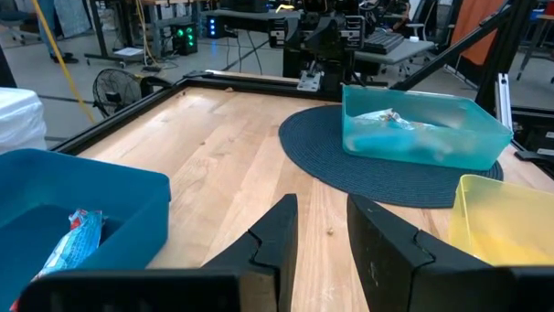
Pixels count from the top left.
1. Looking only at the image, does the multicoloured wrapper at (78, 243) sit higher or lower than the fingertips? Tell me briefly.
In the image, the multicoloured wrapper at (78, 243) appears lower than the fingertips.
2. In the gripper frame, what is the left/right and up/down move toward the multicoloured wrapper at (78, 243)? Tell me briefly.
193 millimeters left and 104 millimeters down in the tool frame.
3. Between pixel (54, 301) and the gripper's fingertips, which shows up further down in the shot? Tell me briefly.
In the shot, pixel (54, 301) appears further down.
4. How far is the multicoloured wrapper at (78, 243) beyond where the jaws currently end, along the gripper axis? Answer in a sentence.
I'd say 109 millimeters.
